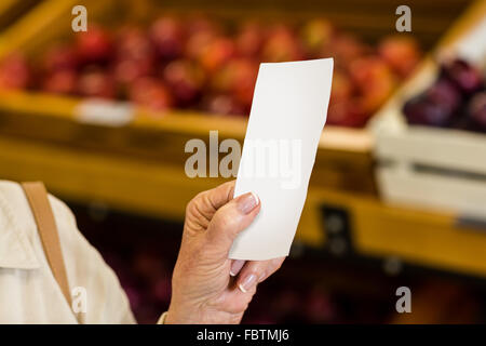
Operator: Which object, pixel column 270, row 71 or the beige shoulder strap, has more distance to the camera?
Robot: the beige shoulder strap
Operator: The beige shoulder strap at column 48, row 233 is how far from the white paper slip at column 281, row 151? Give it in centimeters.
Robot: about 37.8 cm
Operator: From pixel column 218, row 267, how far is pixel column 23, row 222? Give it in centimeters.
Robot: about 25.2 cm
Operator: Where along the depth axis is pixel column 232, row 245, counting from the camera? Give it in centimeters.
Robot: about 100.0 cm
